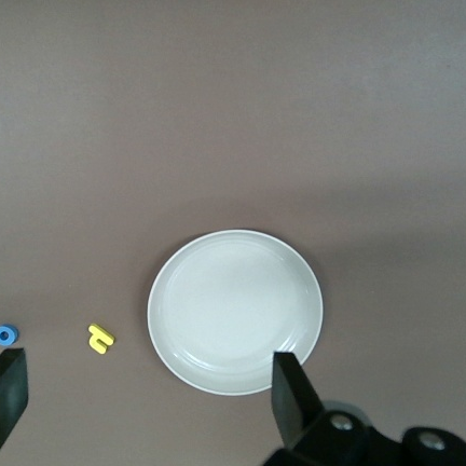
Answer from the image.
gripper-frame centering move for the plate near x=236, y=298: 79 millimetres to the right and 82 millimetres down.
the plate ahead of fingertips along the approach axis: 316 millimetres.
